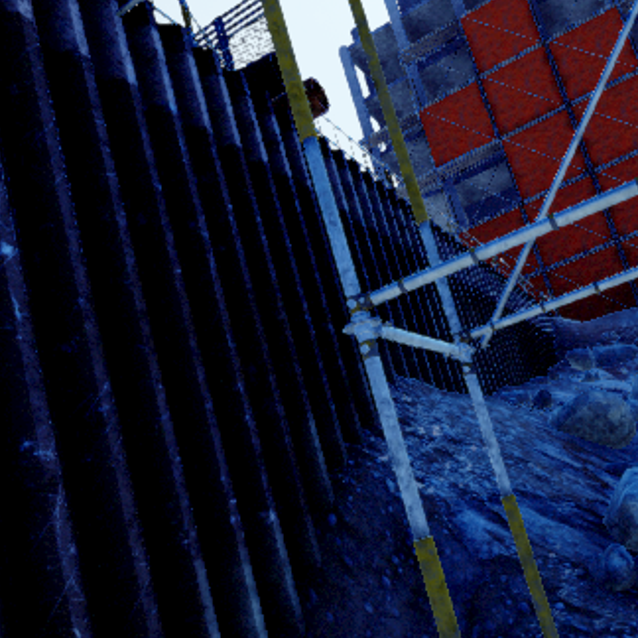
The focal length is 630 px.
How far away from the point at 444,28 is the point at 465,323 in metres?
30.5

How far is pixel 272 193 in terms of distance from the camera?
25.2 feet

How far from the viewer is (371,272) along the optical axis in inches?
379

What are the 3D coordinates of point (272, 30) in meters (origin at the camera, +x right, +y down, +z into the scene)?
(-0.20, -1.41, 3.36)

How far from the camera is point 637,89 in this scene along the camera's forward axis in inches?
1259

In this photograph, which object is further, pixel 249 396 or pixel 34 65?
pixel 249 396

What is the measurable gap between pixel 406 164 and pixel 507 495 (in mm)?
2401

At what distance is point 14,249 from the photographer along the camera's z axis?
433 centimetres

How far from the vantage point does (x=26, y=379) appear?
4.01 m

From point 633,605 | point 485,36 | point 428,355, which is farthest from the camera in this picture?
point 485,36

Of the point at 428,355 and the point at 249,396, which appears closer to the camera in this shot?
the point at 249,396

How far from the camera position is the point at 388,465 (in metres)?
6.78

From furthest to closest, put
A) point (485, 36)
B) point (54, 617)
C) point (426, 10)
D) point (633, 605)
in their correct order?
1. point (426, 10)
2. point (485, 36)
3. point (633, 605)
4. point (54, 617)

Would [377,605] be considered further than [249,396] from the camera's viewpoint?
No

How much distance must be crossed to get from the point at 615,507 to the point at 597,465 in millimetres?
2288

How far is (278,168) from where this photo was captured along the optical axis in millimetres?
8222

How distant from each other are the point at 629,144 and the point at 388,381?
29354 mm

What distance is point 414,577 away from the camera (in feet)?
18.3

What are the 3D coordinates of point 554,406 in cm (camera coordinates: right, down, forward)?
(488, 181, 1233)

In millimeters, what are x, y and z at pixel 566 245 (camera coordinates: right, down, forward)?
(13337, -3894, 32751)

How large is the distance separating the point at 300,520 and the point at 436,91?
1671 inches

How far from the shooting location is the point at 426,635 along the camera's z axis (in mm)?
5044

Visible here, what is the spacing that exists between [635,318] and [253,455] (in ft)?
83.9
